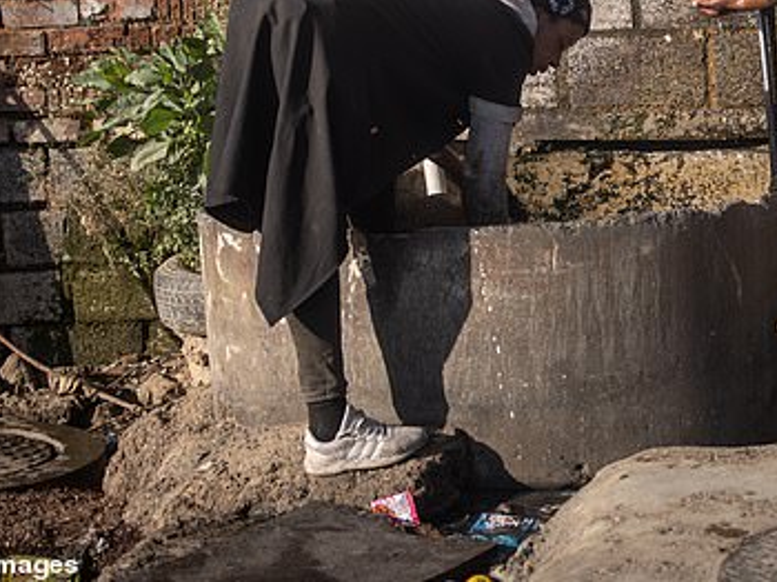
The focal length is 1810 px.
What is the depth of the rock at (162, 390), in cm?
630.1
